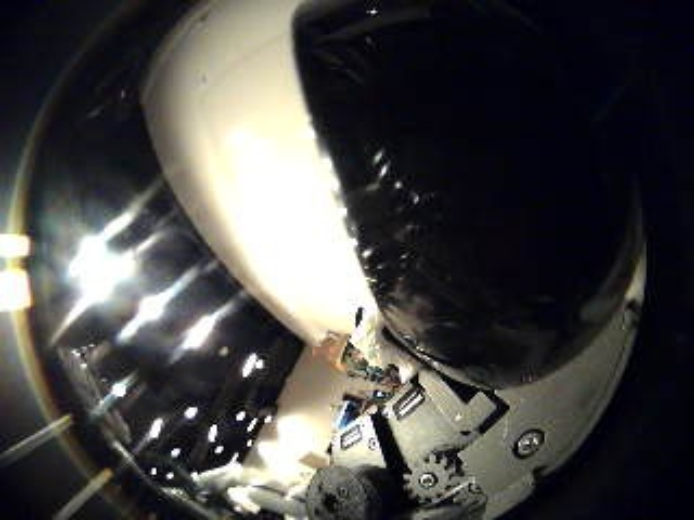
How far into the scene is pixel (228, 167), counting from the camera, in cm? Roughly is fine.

92

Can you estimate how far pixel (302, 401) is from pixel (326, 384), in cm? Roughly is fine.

110

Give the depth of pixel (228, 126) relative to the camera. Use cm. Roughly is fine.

66

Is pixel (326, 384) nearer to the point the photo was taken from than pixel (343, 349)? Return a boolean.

false

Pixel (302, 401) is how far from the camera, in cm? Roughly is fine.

435

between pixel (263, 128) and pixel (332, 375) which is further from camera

pixel (332, 375)

